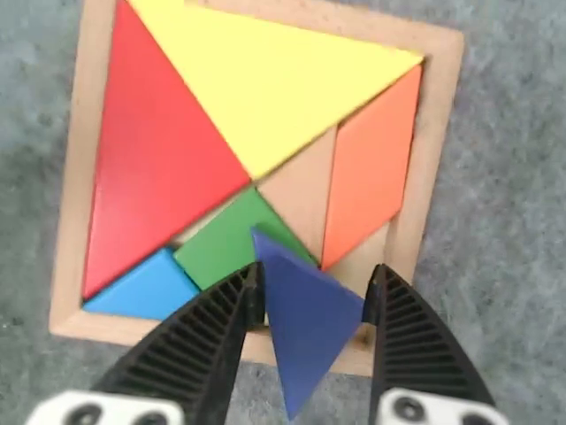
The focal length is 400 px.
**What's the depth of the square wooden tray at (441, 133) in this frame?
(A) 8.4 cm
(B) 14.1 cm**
B

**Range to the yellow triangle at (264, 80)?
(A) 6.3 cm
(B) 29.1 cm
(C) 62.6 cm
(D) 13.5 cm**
D

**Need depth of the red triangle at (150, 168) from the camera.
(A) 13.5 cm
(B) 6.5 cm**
A

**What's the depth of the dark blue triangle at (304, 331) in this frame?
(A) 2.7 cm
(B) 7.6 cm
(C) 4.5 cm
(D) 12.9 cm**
D

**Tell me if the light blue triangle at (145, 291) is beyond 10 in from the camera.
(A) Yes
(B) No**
B

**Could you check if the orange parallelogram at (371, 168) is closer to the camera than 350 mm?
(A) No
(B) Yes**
B

